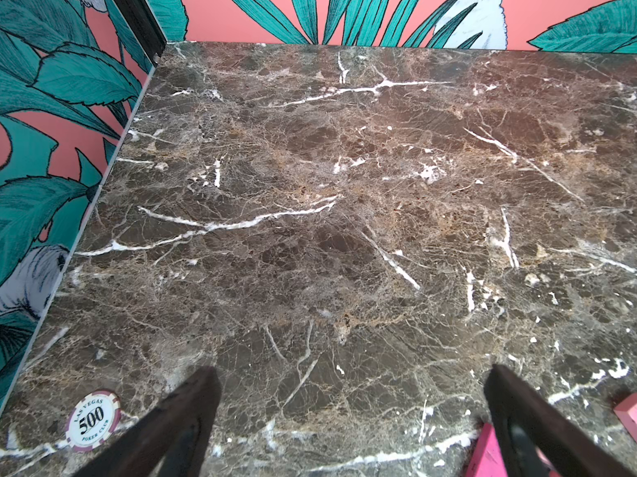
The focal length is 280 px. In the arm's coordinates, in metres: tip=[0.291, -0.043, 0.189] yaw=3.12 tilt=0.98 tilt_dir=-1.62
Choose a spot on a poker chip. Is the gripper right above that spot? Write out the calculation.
Poker chip: pixel (93, 420)
Spot straight below the gripper: (342, 384)
Error right in the image ≈ -0.207 m
Error up in the image ≈ -0.024 m
Image right, in the arm's axes = (cos(yaw), sin(yaw)) = (cos(3.12), sin(3.12)) = (-1.000, 0.022)
Image up, in the arm's axes = (-sin(yaw), cos(yaw)) = (-0.022, -1.000)
Move = error right · image right + error up · image up = -0.207 · (-1.000, 0.022) + (-0.024) · (-0.022, -1.000) = (0.208, 0.019) m
Goal = tip + move = (0.291, -0.043) + (0.208, 0.019) = (0.499, -0.024) m
Distance to move = √(0.208² + 0.019²) = 0.209 m
Lined up (within 0.02 m)? 0.209 ≥ 0.02, so no
